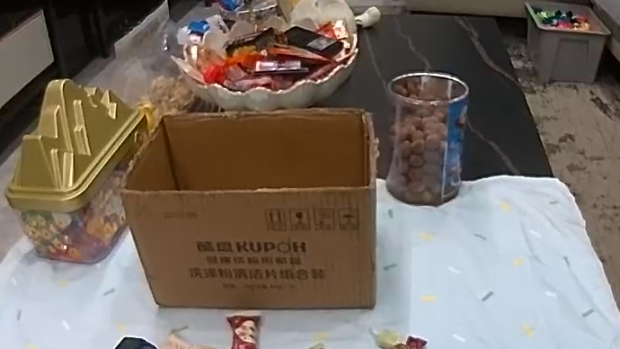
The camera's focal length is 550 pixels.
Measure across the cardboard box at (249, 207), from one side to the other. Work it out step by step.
True span ~ 20.6 cm
Edges: (249, 112), (249, 308)
Span in the image = 308 - 112 = 196 px
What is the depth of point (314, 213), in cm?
47.2
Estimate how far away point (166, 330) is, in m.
0.516
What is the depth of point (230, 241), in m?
0.487
